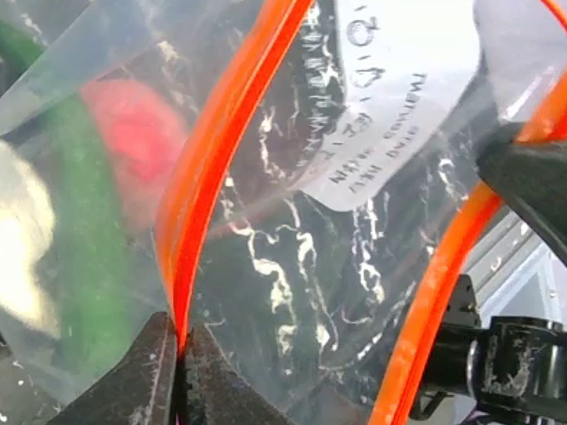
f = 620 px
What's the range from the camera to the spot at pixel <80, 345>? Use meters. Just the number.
0.33
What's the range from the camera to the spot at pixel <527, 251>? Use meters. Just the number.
0.77
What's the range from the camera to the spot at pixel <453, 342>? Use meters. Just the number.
0.55
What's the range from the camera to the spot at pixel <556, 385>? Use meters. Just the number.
0.48
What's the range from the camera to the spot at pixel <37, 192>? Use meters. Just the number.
0.32
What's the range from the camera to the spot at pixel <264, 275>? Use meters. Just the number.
0.46
